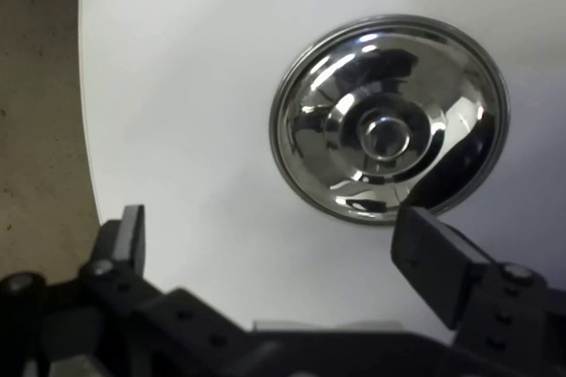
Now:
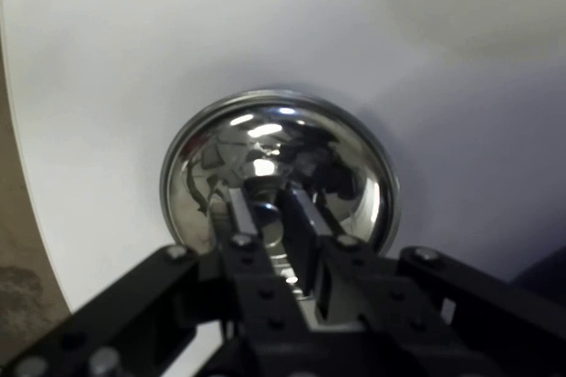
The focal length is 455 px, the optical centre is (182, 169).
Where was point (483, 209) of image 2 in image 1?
[546, 223]
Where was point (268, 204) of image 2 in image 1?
moved
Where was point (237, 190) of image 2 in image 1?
moved
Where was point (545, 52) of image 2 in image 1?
out of view
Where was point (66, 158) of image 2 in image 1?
[129, 160]
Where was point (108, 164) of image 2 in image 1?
[166, 167]
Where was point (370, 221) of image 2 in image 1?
hidden
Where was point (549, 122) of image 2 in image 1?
out of view
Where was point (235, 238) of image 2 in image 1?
on the gripper
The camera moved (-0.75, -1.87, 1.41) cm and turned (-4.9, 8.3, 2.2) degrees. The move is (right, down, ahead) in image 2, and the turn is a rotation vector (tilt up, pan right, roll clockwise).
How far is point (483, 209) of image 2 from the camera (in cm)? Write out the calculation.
Same point in image 1: (546, 223)
Lens distortion: small
Without the rotation = (546, 223) rotated by (4.9, -8.3, -2.2) degrees = (448, 169)
Shift in y = 169 − 209 = -40 px
Pixels from centre = 169 − 169 = 0 px
Depth = (focal length × move down − pixels from centre × move ahead) ÷ shift = (455 × (-1.87) − 0 × 1.41) ÷ (-40) = (-850.85 − 0) ÷ (-40) = -850.85 ÷ (-40) = 21.3 cm
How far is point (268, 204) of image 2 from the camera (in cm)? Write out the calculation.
Same point in image 1: it moved, so can't triangulate
Depth by eye ≈ 17.4 cm
